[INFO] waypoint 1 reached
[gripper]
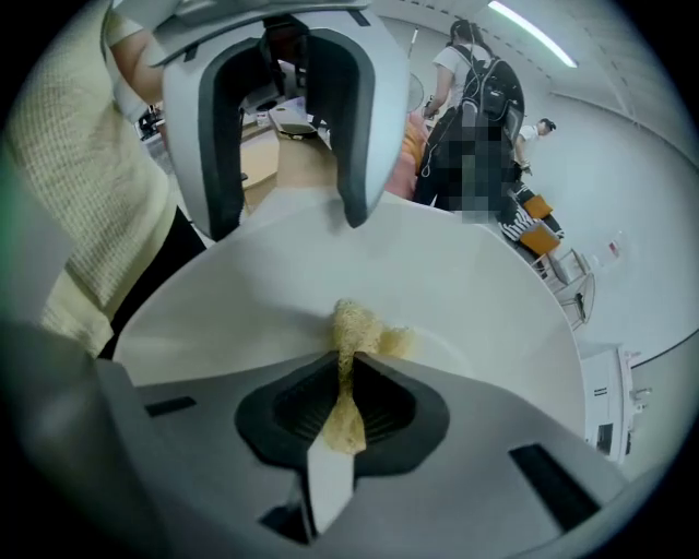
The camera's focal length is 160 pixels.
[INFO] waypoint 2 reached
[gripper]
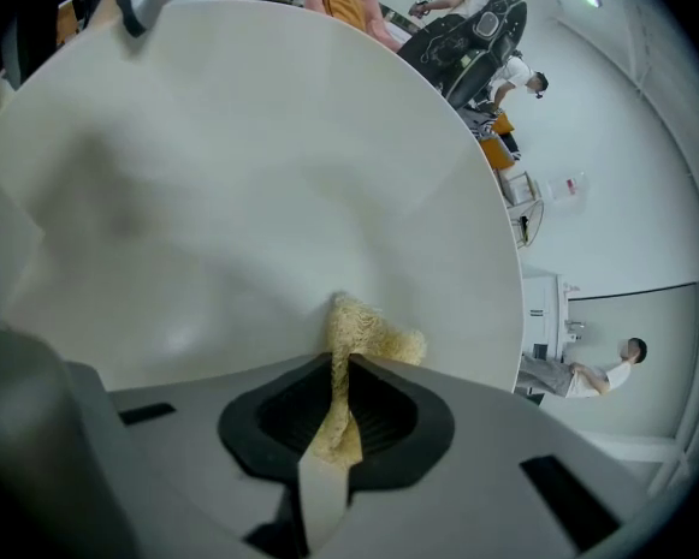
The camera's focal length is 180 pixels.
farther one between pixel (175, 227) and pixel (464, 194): pixel (464, 194)
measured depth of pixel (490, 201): 10.2 cm
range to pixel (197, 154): 8.3 cm
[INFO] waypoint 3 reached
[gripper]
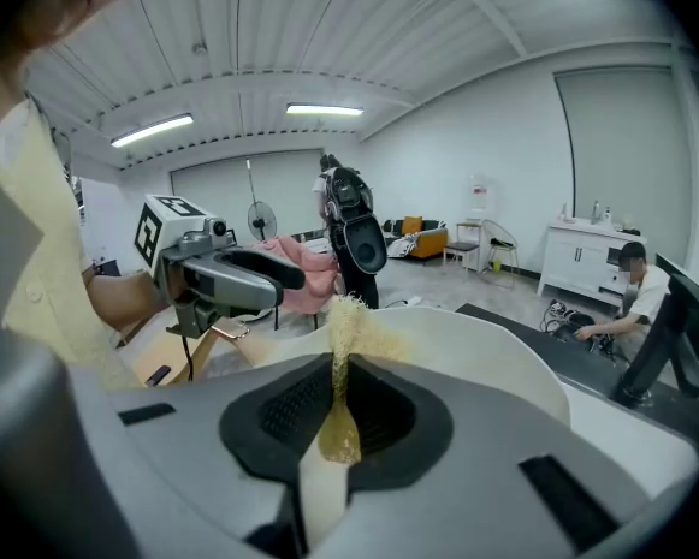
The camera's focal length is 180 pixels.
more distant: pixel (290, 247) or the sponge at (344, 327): pixel (290, 247)
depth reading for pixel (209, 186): 290.8 cm
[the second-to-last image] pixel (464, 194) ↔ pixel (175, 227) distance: 20.1 cm
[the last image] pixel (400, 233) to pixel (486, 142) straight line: 231.8 cm
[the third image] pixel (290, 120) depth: 263.0 cm
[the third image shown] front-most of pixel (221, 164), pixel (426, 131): pixel (426, 131)
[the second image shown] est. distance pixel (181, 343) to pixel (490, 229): 22.1 cm
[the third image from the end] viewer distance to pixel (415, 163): 95.4 cm
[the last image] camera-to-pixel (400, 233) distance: 374.2 cm
